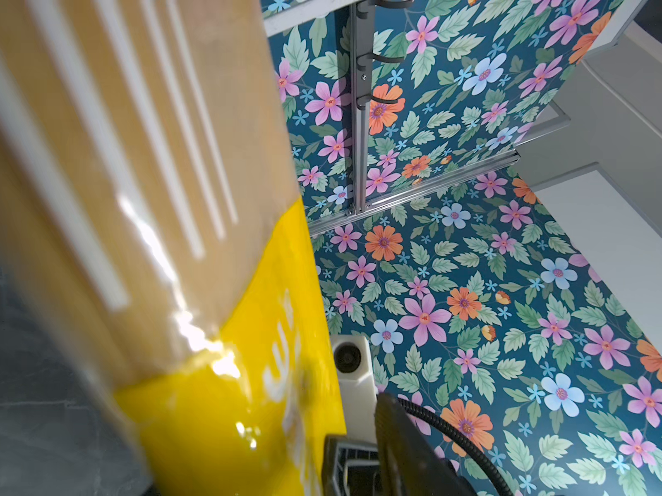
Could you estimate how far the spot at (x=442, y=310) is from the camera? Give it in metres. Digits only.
0.814

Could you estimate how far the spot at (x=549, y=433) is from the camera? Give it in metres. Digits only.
0.688

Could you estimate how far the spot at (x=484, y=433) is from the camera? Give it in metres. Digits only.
0.699

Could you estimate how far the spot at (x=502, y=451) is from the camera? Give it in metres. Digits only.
0.683

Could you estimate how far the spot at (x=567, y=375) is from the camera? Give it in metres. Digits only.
0.731

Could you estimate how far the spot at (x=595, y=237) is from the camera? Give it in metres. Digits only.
0.880

